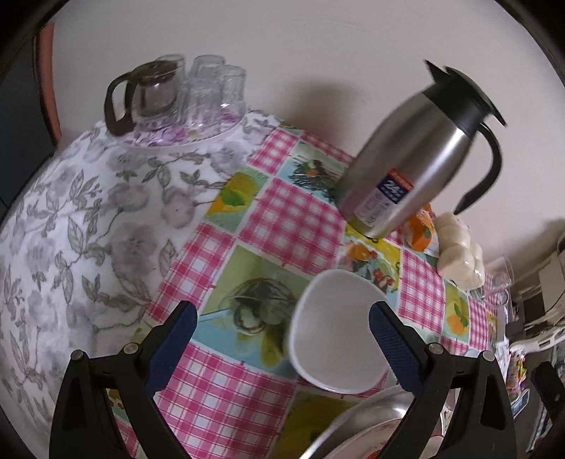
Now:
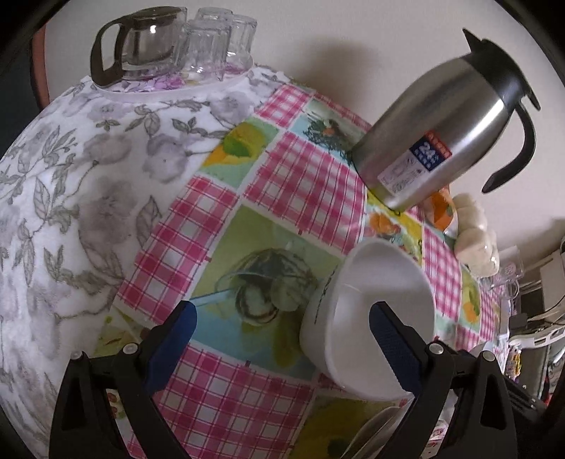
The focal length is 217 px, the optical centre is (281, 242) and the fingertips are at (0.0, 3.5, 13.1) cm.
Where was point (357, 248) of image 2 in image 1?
[316, 277]
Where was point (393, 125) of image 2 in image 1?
[365, 164]
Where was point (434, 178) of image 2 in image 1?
[404, 208]
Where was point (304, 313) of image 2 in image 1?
[286, 326]
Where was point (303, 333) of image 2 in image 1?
[285, 341]
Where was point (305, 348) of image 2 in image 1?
[286, 353]
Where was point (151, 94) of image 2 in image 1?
[161, 148]
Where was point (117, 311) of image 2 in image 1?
[145, 324]
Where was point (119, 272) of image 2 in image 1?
[147, 296]
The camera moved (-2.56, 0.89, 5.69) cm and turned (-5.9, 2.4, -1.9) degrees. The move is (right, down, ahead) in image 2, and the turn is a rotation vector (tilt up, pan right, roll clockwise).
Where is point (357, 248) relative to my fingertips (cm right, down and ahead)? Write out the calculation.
In image 1: (316, 277)
Lens distortion: small
With the camera's turn undone = (316, 277) rotated by (5.9, -2.4, 1.9) degrees = (306, 255)
Disparity in x = 306 - 357 = -51 px
Pixels from centre = 306 - 281 = 25 px
Depth = (focal length * move right - pixels from centre * move ahead) / disparity = (217 * (-2.56) - 25 * 5.69) / (-51) = (-555.52 - 142.25) / (-51) = -697.77 / (-51) = 13.7 cm
Right of the camera ~ 5.0 cm
Down from the camera ~ 0.4 cm
Offset = (right, down, depth) - fingertips = (5.0, 0.4, 13.7) - (0.0, 3.5, 13.1) = (5.0, -3.1, 0.6) cm
Between the fingers? no
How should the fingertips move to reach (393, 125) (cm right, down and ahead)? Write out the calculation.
In image 1: (365, 164)
Lens distortion: too large to triangulate
Depth by eye ~ 19.7 cm
Right of the camera ~ 12.7 cm
Down from the camera ~ -13.4 cm
Offset = (right, down, depth) - fingertips = (12.7, -13.4, 19.7) - (0.0, 3.5, 13.1) = (12.7, -16.9, 6.6) cm
Between the fingers? no
